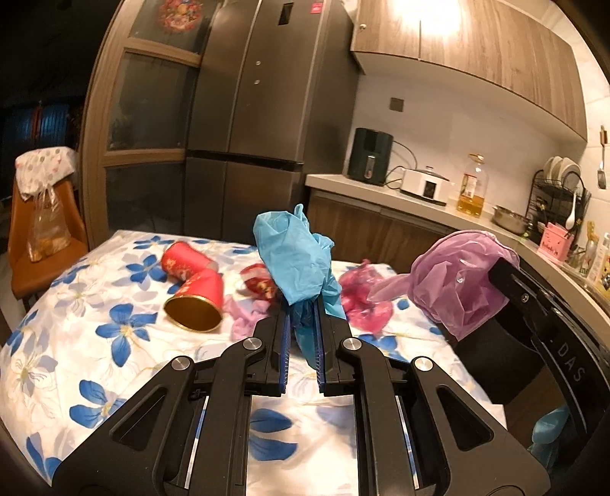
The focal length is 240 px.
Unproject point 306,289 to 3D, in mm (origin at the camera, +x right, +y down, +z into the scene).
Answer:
(2, 21, 104)

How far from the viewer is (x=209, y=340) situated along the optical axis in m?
0.267

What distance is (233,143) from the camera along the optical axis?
3.185 feet

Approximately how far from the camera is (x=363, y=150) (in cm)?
114.6

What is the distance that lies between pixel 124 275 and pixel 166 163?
40.50 inches

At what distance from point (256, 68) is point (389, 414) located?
115.1 centimetres

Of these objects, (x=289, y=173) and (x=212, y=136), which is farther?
(x=212, y=136)

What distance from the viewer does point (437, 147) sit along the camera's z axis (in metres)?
1.177

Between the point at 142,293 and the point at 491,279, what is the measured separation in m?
0.430

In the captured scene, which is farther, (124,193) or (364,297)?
(124,193)

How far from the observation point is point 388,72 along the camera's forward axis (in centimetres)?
107.7

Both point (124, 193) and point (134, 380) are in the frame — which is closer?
point (134, 380)

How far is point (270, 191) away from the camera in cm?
96.1

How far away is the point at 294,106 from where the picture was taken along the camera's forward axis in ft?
2.648

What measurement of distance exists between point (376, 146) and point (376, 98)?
0.439m

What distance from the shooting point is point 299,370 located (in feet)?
0.831

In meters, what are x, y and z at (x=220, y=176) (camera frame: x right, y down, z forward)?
(-0.397, -0.325, 1.050)

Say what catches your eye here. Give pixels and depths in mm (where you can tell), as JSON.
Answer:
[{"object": "magenta bag", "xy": [362, 298]}, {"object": "blue bag", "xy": [294, 260], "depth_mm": 113}, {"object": "floral tablecloth", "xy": [95, 343]}]
